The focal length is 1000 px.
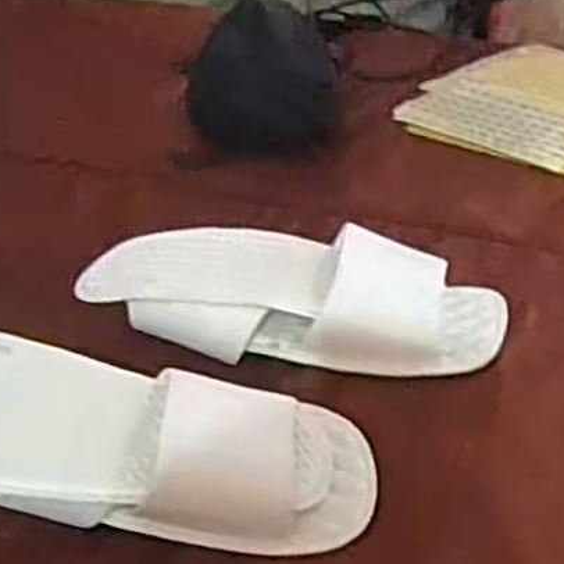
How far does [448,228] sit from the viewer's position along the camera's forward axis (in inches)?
29.73

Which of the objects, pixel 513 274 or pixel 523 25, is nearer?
pixel 513 274

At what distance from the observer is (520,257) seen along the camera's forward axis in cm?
72.0

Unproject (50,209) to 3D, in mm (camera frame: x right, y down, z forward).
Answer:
(-198, -62, 866)

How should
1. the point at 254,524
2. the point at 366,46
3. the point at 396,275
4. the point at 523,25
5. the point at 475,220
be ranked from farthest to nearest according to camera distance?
the point at 523,25, the point at 366,46, the point at 475,220, the point at 396,275, the point at 254,524

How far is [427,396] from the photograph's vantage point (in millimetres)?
600

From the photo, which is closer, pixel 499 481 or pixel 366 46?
pixel 499 481

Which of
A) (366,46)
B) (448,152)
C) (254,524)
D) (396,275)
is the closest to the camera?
(254,524)

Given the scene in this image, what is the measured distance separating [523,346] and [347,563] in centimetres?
20.4

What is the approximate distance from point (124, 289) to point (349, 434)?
0.182 meters

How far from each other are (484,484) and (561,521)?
46 mm

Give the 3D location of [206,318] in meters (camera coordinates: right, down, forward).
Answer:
(-0.048, 0.024, 0.638)

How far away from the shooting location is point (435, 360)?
615mm

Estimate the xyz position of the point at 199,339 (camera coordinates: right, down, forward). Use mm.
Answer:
(-52, 37, 631)

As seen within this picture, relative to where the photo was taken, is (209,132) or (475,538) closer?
(475,538)

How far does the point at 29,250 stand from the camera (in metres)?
0.817

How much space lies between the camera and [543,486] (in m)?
0.527

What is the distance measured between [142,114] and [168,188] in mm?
112

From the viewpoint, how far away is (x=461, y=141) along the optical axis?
0.872m

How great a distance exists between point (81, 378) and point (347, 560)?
0.175m

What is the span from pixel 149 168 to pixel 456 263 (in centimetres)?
32.5

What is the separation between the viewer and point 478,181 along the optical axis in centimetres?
81.5

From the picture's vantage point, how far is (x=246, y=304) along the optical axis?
64.3cm
